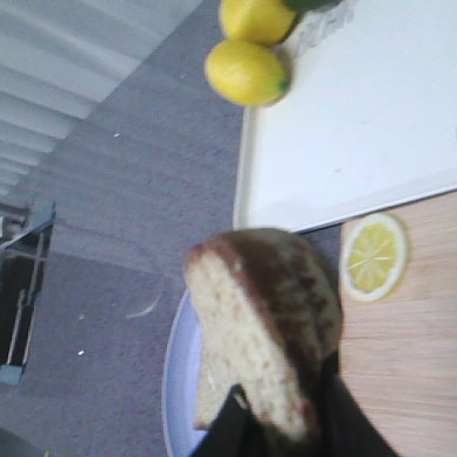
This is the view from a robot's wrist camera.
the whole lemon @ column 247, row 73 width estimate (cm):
5.3
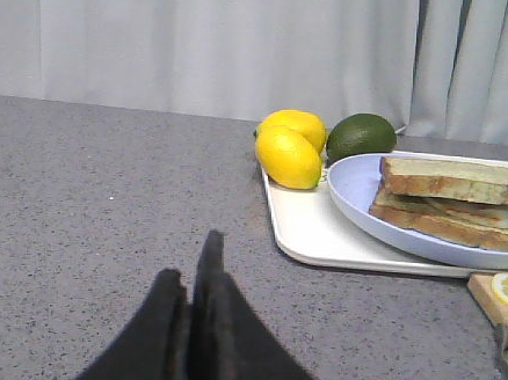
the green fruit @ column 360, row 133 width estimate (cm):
4.7
